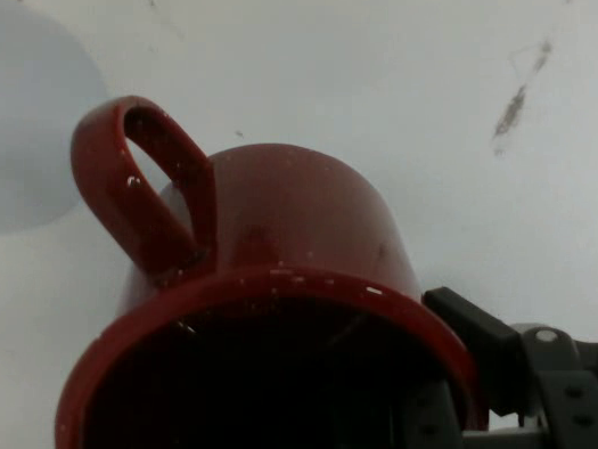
For this image, determine the depth of point (494,30). (in cm) Round it.
Answer:
approx. 29 cm
distance camera point (419,123)
(in cm) Round it.
Answer:
approx. 30 cm
How far does point (7,432) lie from the point of view of this shot in cm? Round it.
Answer:
approx. 34 cm
What's the depth of point (465,226) in this frame in cm? Round it.
Answer:
approx. 30 cm
How far away from the viewer does point (396,152) sit in cm? Round it.
Answer:
approx. 30 cm
How far does the camera sit from point (424,170) in cm? Round it.
Answer:
approx. 30 cm
